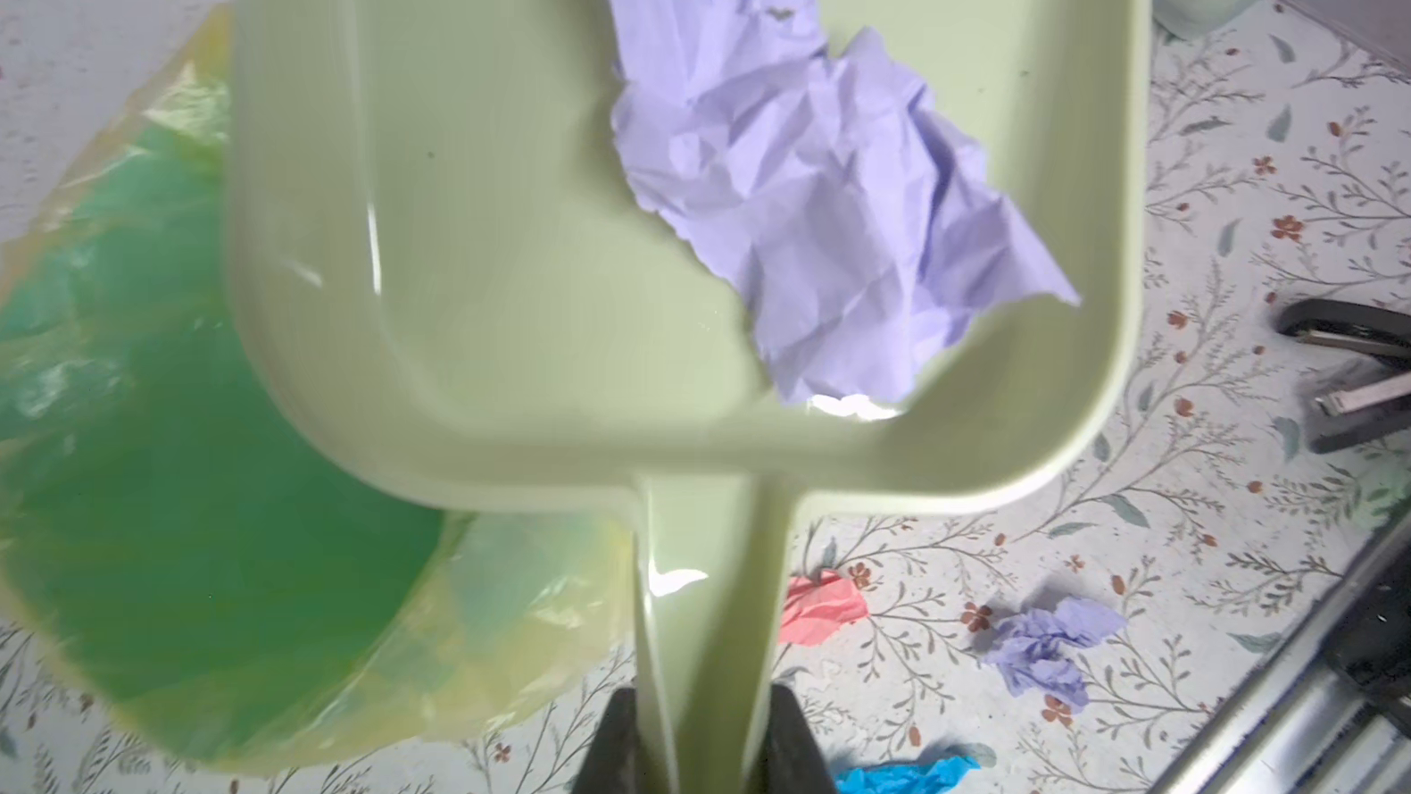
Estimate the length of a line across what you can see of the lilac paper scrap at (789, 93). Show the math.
True span ≈ 4.8 cm
Opposite edges: (635, 198), (878, 34)
Span in the image = sqrt((878 - 635)^2 + (198 - 34)^2) = 293 px
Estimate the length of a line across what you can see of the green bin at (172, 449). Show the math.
True span ≈ 22.6 cm
Opposite edges: (38, 219), (435, 740)
Span in the image = sqrt((435 - 38)^2 + (740 - 219)^2) = 655 px
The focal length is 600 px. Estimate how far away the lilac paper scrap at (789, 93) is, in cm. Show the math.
Depth = focal length * true span / span in the image = 600 * 4.8 / 293 = 9.8 cm
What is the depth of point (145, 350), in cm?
23.4
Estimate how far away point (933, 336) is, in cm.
9.9
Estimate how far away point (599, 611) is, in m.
0.192
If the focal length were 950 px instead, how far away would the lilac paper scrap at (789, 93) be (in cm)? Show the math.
Depth = focal length * true span / span in the image = 950 * 4.8 / 293 = 15.6 cm
